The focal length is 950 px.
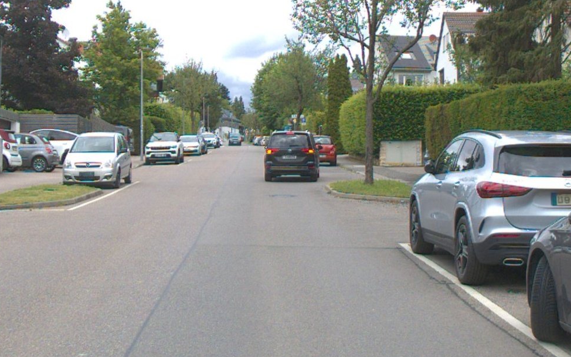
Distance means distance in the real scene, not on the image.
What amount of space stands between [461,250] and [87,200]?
47.4 ft

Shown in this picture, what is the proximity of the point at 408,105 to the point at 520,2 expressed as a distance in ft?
61.6

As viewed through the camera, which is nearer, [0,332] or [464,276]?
[0,332]

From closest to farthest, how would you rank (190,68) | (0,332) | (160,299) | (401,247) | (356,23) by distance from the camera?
1. (0,332)
2. (160,299)
3. (401,247)
4. (356,23)
5. (190,68)

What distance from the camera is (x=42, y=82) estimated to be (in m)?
62.3

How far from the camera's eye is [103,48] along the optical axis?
68.2m

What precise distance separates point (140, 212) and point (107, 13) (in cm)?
5255

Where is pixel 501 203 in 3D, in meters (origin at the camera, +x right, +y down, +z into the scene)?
(2.18, 0.24, 9.66)

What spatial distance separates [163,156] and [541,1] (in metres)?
26.6

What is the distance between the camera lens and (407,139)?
1842 inches

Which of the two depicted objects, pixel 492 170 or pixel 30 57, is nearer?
pixel 492 170

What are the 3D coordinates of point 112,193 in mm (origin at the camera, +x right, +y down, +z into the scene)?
(-4657, 393, 25447)

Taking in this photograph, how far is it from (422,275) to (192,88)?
67.6 metres

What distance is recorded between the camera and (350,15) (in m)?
23.5

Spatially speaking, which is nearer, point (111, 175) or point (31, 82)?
point (111, 175)

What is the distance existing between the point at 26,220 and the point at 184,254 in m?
6.47

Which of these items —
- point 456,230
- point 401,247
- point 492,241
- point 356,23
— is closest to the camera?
point 492,241

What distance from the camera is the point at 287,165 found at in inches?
1209

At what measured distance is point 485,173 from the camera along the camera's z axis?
10.0 meters

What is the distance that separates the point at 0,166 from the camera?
108 ft

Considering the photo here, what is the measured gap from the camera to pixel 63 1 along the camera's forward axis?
65.1 m

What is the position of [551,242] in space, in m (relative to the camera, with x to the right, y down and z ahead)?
(2.04, 0.46, 7.35)

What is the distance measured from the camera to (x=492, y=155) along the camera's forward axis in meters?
9.76
